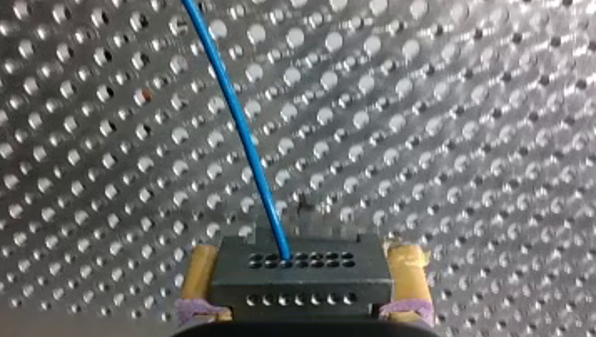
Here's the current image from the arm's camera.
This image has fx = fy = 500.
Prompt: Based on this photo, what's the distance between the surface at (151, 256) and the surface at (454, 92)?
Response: 0.205 m

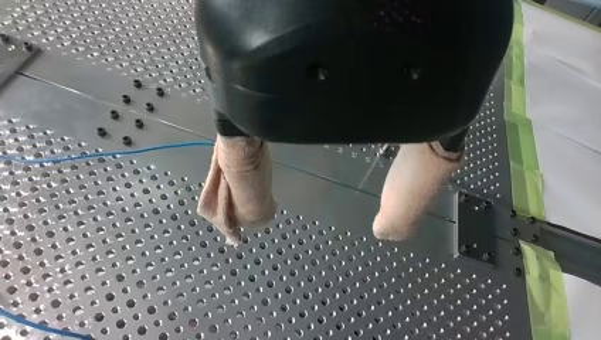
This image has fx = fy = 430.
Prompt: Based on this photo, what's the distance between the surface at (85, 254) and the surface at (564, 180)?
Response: 0.660 m

